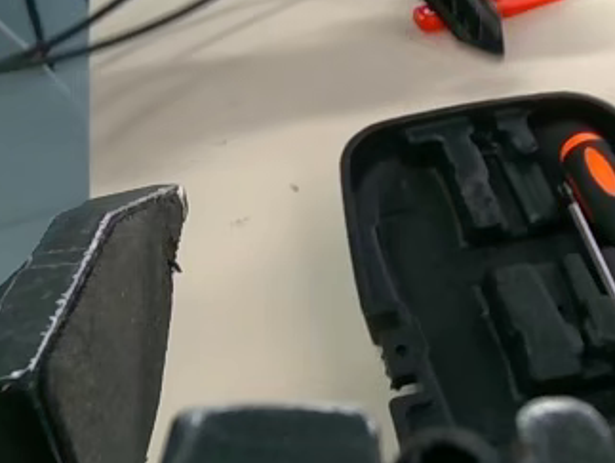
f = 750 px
Input: Is it more than 200 mm from the camera to the point at <431, 120>?
Output: yep
Input: Depth reading at the tester at <499, 4>? Reply in plain English.
Output: Around 444 mm.
Input: How much distance separates the camera from the point at <452, 401>? Reply in plain English.
Output: Around 277 mm.
Input: which of the point at <528, 378> and the point at <389, 227> does the camera see from farther away
Reply in plain English.
Output: The point at <389, 227> is more distant.
Input: Is the point at <149, 242> farther from the camera than the point at <526, 225>?
Output: nope
Input: What's the camera depth reading for the point at <138, 206>? Reply in plain English.
Output: About 87 mm from the camera.
Input: How far is it from the tester at <499, 4> over to the point at <138, 206>? Reply in plain English.
Output: roughly 405 mm
